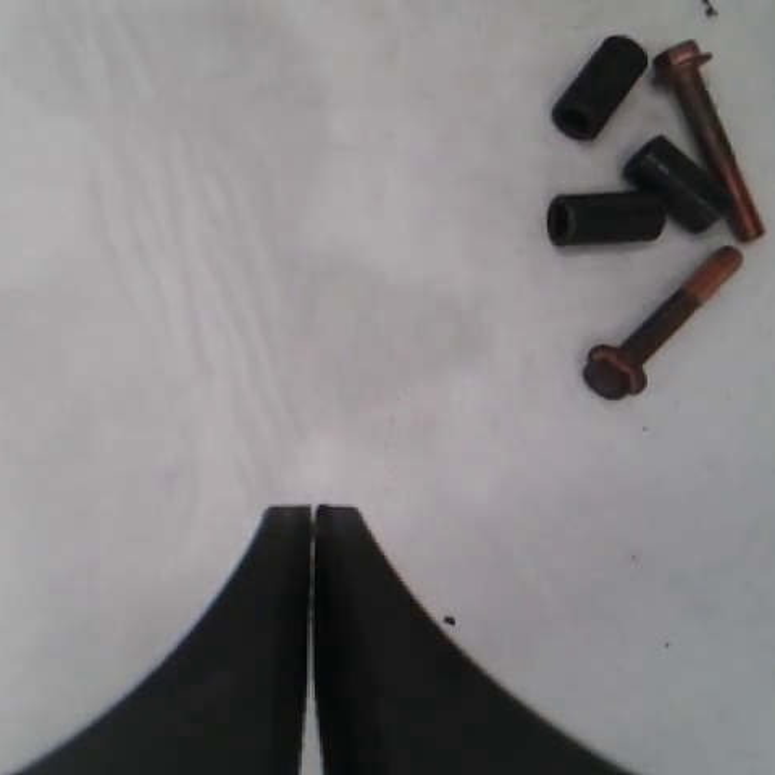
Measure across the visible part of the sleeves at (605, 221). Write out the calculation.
Real size ≈ 1.7 cm
Opposite edges: (604, 192), (607, 243)
Apparent size = √((607 - 604)² + (243 - 192)²) = 51 px
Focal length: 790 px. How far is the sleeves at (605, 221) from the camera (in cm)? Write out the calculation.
Distance = focal length × real size / apparent size = 790 × 1.7 / 51 = 26.3 cm
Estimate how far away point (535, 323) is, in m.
0.274
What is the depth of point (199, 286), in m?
0.255
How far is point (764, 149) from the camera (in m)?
0.301
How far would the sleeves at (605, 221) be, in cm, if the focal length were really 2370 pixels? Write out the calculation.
Distance = focal length × real size / apparent size = 2370 × 1.7 / 51 = 79.0 cm
